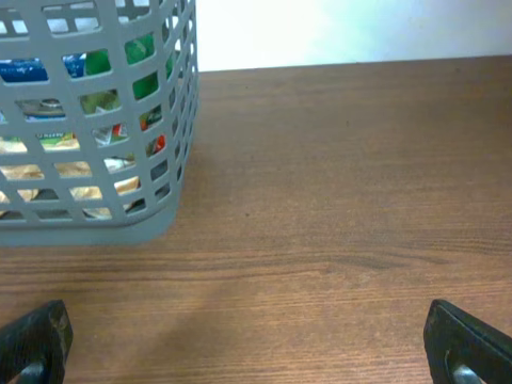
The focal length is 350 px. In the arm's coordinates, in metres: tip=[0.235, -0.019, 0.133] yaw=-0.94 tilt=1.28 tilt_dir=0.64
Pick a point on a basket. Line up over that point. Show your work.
Basket: pixel (41, 225)
Spot straight below the gripper: below the picture
Gap right in the picture ≈ -0.178 m
Gap up in the picture ≈ 0.148 m
Picture right, in the arm's axes = (cos(yaw), sin(yaw)) = (cos(-0.94), sin(-0.94)) = (0.590, -0.808)
Picture up, in the arm's axes = (-sin(yaw), cos(yaw)) = (0.808, 0.590)
Move = gap right * picture right + gap up * picture up = -0.178 * (0.590, -0.808) + 0.148 * (0.808, 0.590) = (0.015, 0.231) m
Target = tip + move = (0.235, -0.019) + (0.015, 0.231) = (0.250, 0.212) m
Length of the move = sqrt(0.015^2 + 0.231^2) = 0.231 m
Already lined up (within 0.02 m)? 0.231 >= 0.02, so no
